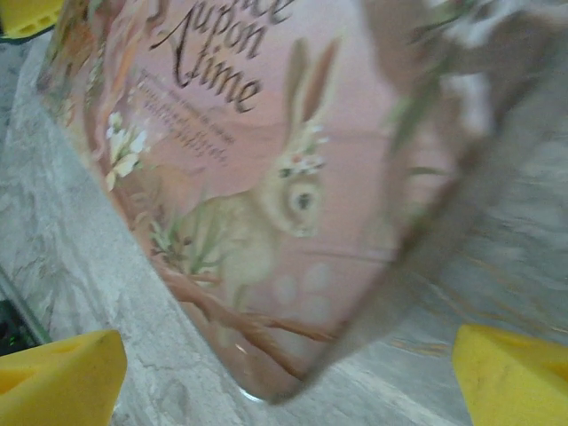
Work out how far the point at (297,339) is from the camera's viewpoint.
Approximately 9.0 centimeters.
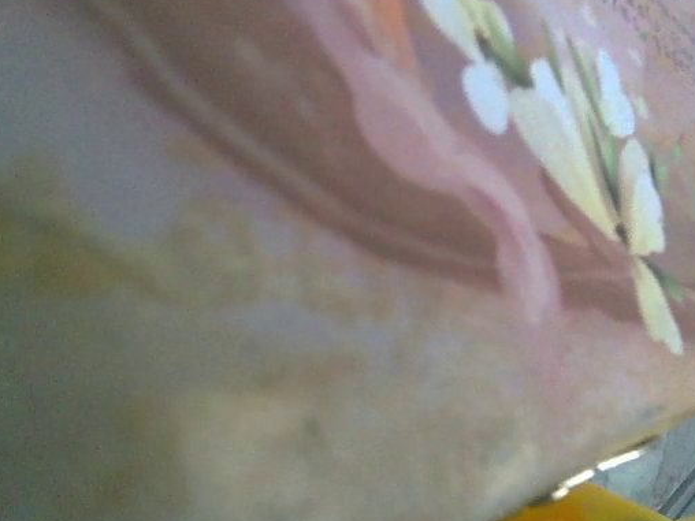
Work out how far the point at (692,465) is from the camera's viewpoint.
Approximately 49.1 centimeters.
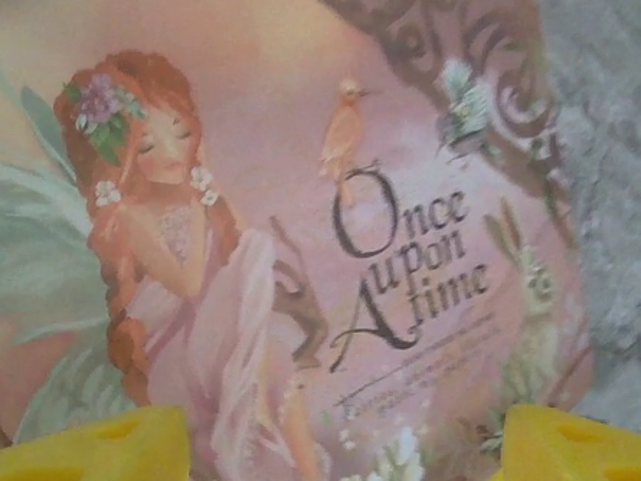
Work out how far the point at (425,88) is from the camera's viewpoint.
Approximately 18.6 centimeters.
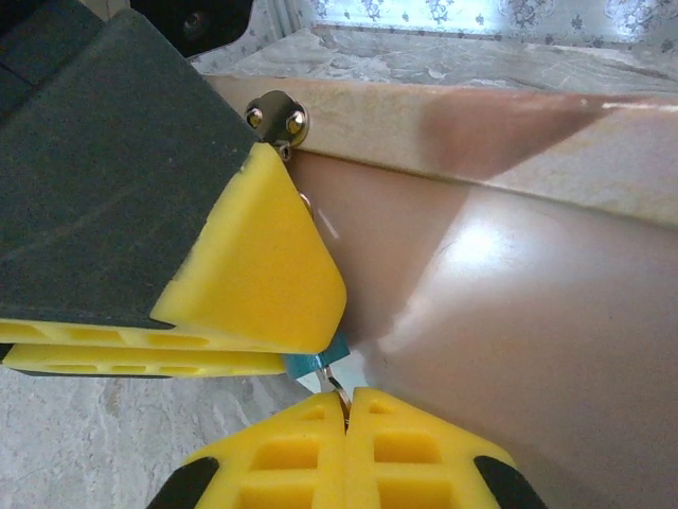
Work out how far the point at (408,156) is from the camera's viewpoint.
Approximately 8.5 centimeters.
